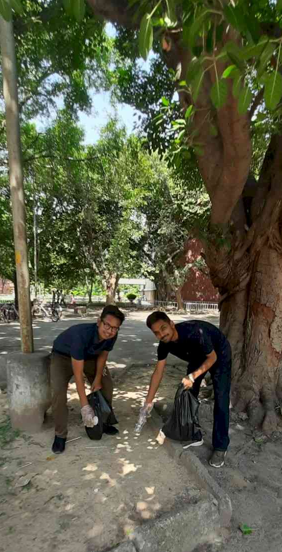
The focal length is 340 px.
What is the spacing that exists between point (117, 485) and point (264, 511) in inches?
46.7

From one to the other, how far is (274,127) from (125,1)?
213cm

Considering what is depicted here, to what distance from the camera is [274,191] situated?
13.7 feet

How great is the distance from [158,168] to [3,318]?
11525 millimetres

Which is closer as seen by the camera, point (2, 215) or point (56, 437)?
point (56, 437)

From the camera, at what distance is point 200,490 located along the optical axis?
2564 mm

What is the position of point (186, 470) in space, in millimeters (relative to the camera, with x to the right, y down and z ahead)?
(410, 1758, 2892)

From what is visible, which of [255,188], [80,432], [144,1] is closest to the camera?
[144,1]

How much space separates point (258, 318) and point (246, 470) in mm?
1967

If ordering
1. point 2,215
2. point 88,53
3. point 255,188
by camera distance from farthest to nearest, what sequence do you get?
point 2,215
point 88,53
point 255,188

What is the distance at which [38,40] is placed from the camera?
6.77m

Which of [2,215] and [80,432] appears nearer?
[80,432]

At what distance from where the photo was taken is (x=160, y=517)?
2.20 metres

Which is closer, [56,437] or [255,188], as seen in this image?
[56,437]

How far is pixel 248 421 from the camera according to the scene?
418 centimetres

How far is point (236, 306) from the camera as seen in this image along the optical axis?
189 inches

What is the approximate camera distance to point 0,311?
54.5 ft

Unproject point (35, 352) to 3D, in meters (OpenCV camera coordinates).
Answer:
(-1.22, 0.90, 3.87)

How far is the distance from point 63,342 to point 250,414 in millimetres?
2612

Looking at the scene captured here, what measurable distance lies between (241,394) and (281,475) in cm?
143

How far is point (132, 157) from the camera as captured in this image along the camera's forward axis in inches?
654

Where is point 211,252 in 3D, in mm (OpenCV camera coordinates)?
(927, -298, 4467)

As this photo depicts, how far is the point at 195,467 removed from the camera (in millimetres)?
2809
